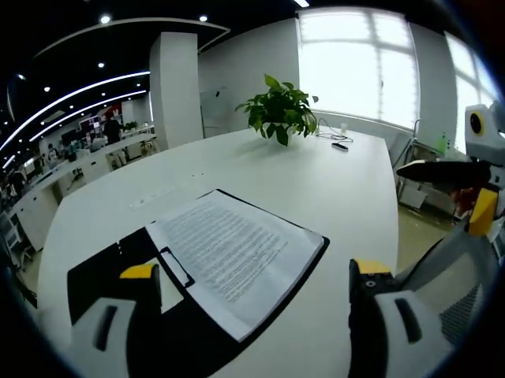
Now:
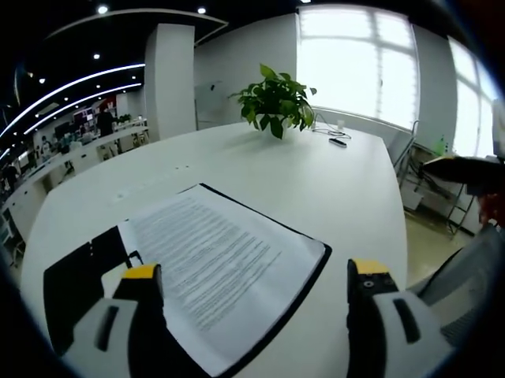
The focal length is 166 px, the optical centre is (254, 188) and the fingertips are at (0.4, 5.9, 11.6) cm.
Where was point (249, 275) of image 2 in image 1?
[264, 259]
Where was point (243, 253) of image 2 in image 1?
[259, 243]
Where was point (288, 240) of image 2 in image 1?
[293, 233]
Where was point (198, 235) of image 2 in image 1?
[221, 231]
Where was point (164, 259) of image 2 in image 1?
[192, 252]
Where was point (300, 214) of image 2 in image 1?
[303, 213]
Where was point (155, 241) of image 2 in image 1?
[184, 237]
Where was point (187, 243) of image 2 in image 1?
[212, 238]
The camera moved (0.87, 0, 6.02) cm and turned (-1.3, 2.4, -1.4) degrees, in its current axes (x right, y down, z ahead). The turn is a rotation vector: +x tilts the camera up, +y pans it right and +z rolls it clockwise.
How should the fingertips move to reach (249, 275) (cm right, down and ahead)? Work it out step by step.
In image 1: (264, 259)
Lens distortion: too large to triangulate
Estimated depth ≈ 17.4 cm
Right of the camera ≈ -0.6 cm
Down from the camera ≈ 10.0 cm
Offset = (right, down, depth) - fingertips = (-0.6, 10.0, 17.4) - (0.4, 5.9, 11.6) = (-1.0, 4.1, 5.8) cm
Would closing now pinch that exact spot? no
